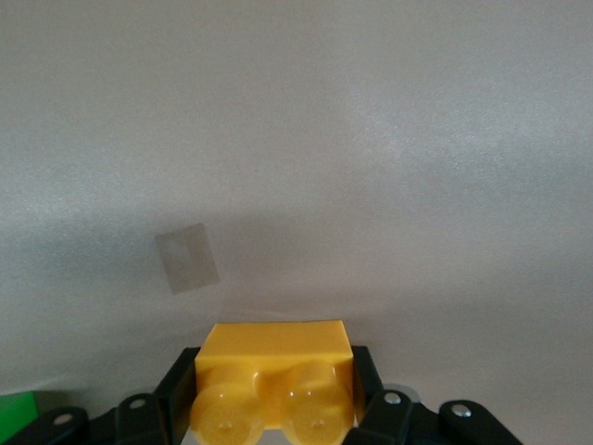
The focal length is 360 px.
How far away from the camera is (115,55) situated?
16.1 cm

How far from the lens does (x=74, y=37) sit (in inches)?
6.30

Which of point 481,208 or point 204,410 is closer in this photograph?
point 204,410

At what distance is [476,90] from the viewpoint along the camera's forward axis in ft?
0.551

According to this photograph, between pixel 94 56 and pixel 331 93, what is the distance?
108 millimetres

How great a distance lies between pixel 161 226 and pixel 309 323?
0.274ft

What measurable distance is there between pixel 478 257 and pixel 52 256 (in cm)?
20.4

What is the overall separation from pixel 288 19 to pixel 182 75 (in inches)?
2.16

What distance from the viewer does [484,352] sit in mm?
179

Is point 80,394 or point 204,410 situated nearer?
point 204,410

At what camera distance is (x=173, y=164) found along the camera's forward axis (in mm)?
166

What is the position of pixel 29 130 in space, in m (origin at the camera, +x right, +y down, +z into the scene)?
(-0.123, -0.044, 0.163)

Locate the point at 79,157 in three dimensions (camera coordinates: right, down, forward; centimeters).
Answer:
(-10.2, -3.2, 16.4)

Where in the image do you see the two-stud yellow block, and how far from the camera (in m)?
[272, 371], 0.138 m

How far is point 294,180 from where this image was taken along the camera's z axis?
0.169m

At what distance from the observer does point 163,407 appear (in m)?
0.118

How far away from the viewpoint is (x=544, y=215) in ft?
0.571
